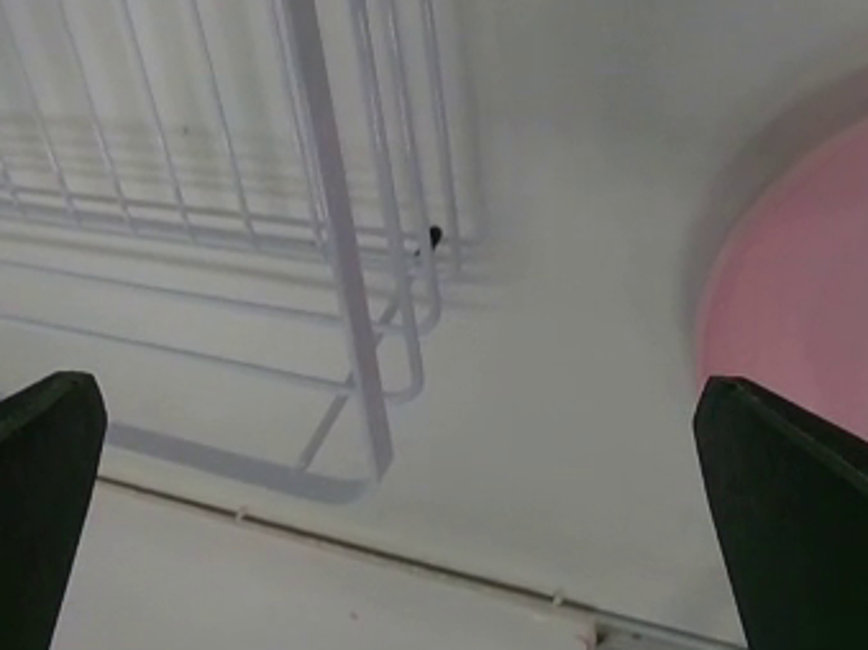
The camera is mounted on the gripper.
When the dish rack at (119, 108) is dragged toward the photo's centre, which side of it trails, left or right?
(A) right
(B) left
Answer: B
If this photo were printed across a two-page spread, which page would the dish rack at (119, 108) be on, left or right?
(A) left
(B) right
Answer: A
